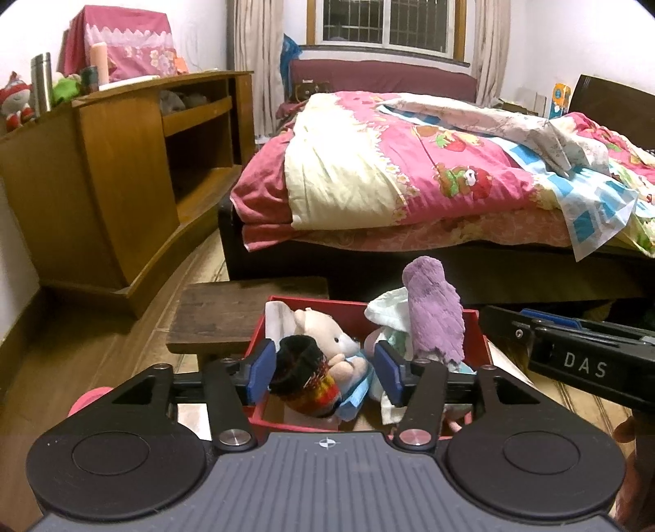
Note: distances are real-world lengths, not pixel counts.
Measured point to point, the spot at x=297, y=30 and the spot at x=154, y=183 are 2392 millimeters apart.
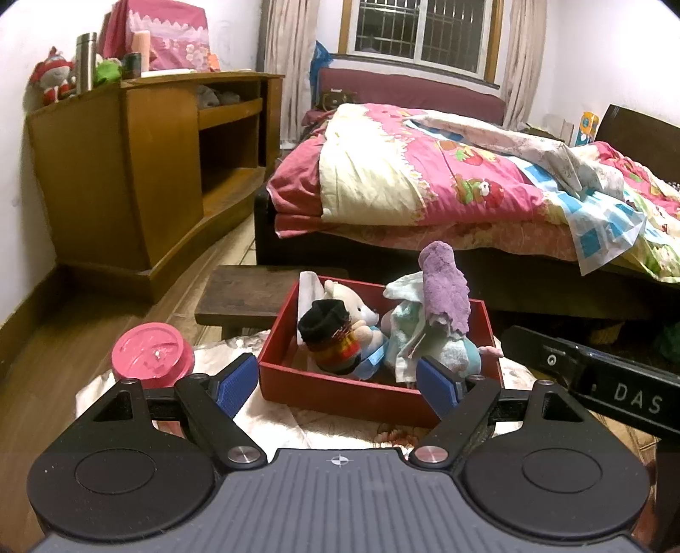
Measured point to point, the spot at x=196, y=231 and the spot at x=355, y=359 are 840 millimeters apart.
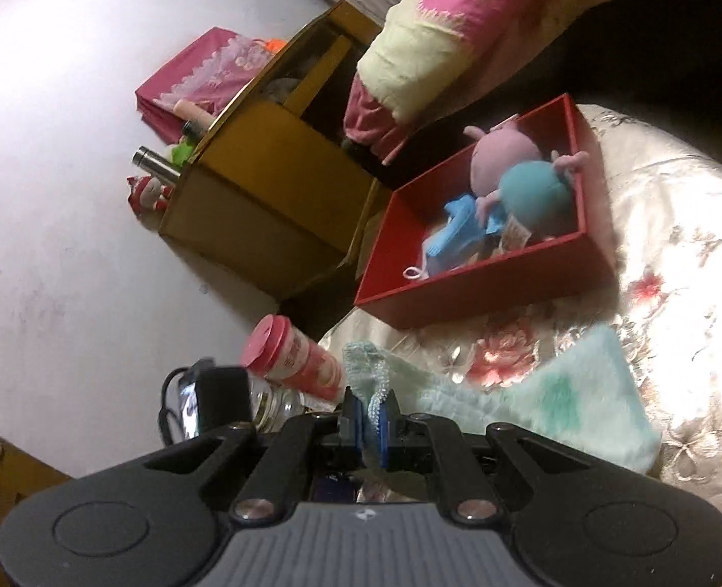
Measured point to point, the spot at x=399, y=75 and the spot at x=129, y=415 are 1131 millimeters apart.
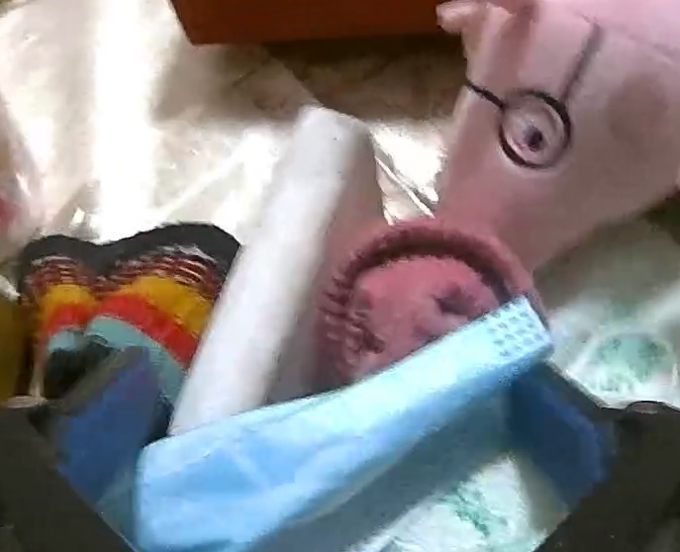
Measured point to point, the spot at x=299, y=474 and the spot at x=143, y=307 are 82 millimeters apart.
